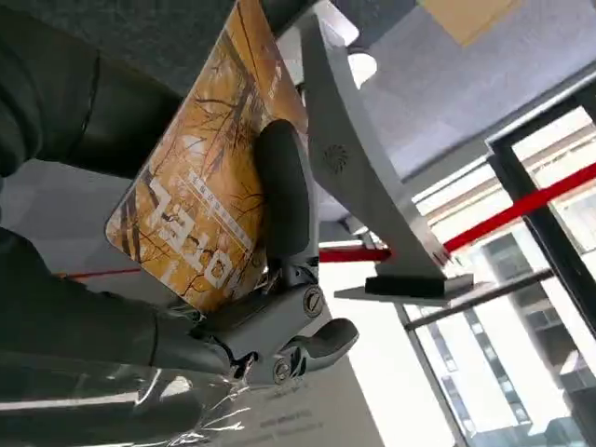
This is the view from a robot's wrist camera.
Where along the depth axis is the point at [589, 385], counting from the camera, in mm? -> 3315 millimetres.
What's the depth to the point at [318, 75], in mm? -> 1456 millimetres.
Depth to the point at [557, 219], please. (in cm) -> 348.0 centimetres.
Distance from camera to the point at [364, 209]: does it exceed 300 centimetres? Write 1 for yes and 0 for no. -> 0
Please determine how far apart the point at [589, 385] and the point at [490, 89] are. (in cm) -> 251.5 centimetres.
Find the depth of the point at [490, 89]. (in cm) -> 280.7 centimetres.
